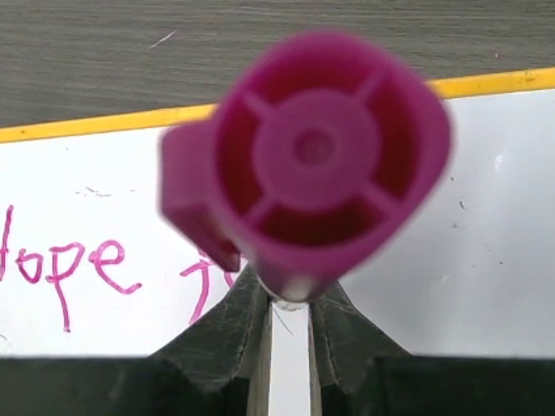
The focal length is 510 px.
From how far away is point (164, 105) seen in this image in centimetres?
36.6

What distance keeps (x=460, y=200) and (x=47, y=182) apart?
156 mm

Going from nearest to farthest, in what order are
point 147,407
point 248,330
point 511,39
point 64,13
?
point 147,407
point 248,330
point 511,39
point 64,13

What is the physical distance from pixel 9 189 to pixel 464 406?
21.9 cm

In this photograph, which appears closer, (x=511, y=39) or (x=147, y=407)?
(x=147, y=407)

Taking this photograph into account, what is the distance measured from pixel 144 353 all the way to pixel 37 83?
0.296 meters

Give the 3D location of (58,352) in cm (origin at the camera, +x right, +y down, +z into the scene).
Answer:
(-9.8, 6.4, 23.1)

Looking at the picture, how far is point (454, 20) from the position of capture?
11.98 inches

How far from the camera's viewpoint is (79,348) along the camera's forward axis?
8.90 inches

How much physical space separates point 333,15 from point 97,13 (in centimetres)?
20.0

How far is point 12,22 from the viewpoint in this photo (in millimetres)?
454

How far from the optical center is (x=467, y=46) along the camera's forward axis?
297mm

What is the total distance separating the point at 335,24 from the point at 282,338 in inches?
8.77

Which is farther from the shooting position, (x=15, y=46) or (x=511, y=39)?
(x=15, y=46)

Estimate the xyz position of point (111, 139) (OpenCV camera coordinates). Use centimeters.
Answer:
(-6.1, -2.5, 19.1)

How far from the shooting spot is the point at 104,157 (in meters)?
0.195

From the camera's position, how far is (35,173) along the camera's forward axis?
0.207 m

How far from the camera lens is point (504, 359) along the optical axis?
0.035 meters

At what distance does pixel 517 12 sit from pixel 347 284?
0.214m

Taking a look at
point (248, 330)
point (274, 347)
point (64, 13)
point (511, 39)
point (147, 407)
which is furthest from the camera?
point (64, 13)

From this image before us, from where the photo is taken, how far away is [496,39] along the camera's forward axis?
0.291m

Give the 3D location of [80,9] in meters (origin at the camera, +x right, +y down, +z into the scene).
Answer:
(-0.161, -0.163, 0.427)
